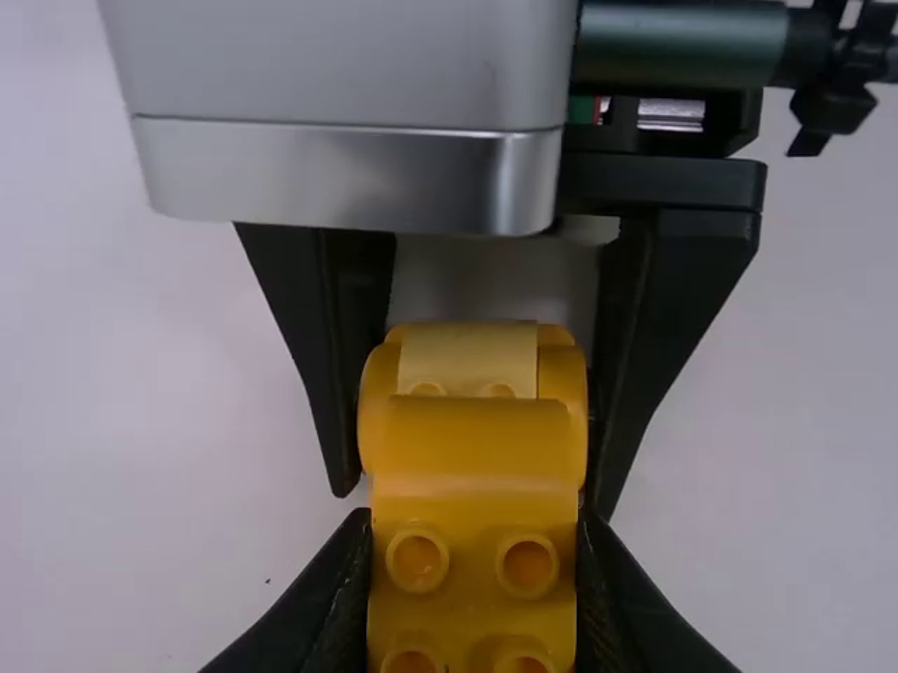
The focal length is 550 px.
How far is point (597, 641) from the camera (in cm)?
7.2
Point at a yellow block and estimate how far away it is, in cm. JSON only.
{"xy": [474, 454], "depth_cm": 8.8}
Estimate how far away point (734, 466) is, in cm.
14.9
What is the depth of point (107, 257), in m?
0.192
